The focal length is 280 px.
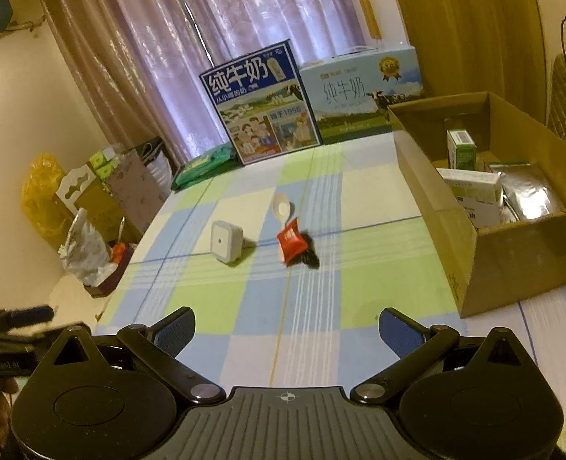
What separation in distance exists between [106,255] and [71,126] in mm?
1203

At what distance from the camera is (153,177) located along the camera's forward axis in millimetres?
1525

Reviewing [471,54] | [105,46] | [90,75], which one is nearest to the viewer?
[471,54]

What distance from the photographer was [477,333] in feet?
0.776

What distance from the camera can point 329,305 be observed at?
345mm

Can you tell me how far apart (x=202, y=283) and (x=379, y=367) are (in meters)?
0.318

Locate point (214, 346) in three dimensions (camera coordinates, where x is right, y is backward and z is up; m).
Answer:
(-0.094, -0.353, -0.157)

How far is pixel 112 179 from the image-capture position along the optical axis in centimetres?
116.4

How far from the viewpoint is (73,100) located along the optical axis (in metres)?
1.514

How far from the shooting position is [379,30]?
82.1 centimetres

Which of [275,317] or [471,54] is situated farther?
[471,54]

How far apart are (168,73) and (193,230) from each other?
1.348 metres

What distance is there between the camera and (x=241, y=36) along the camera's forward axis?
1284 millimetres

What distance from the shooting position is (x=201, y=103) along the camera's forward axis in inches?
61.00

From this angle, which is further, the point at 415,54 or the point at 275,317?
the point at 415,54

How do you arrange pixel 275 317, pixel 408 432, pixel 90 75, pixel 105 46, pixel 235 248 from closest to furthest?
pixel 408 432 < pixel 275 317 < pixel 235 248 < pixel 105 46 < pixel 90 75

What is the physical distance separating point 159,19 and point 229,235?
156.0 cm

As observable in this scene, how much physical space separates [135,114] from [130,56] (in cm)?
42.6

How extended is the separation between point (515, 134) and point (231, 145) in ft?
2.261

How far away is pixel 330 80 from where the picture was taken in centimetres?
56.8

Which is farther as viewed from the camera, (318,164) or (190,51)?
(190,51)

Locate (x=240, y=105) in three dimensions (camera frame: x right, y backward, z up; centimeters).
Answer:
(-10.3, -63.7, 30.4)

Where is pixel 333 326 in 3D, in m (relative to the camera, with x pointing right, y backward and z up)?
(0.060, -0.319, -0.114)
